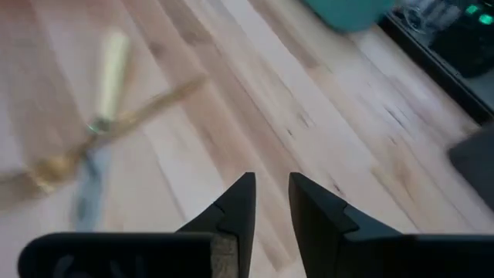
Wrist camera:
[request] Check the distance from my fingertips to the teal bin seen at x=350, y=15. I need it in millimeters. Number only.
[reply] 361
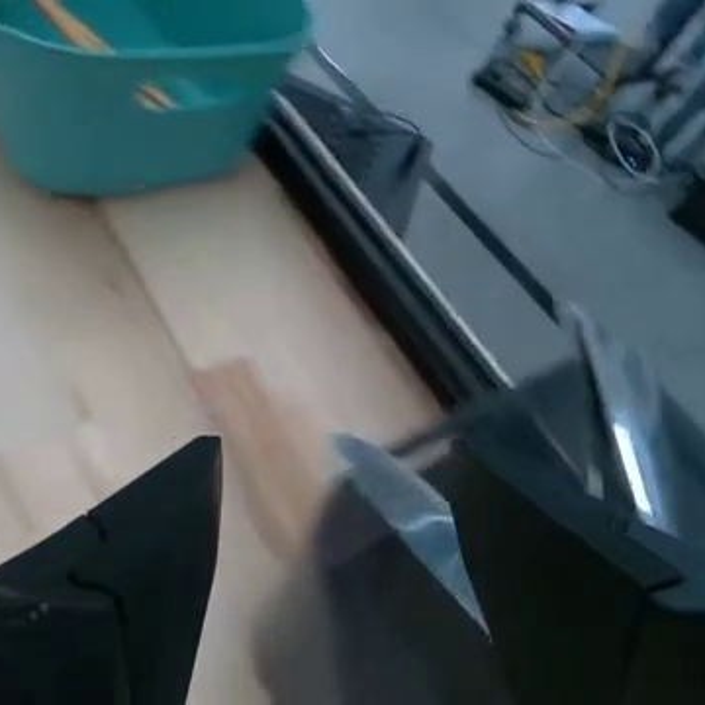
[request] Check the distance from my fingertips to the teal bin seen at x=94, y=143. I need it in millimeters. Number only.
[reply] 200
